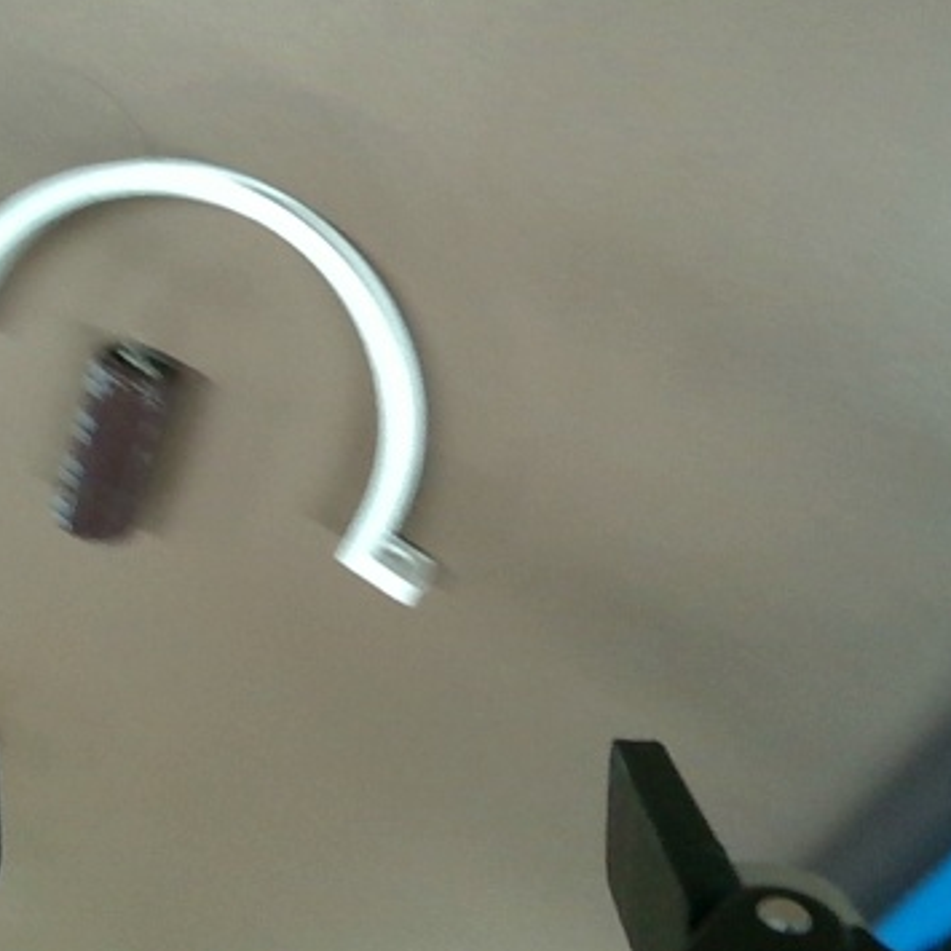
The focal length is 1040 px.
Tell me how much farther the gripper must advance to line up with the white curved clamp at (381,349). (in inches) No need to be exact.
6 in
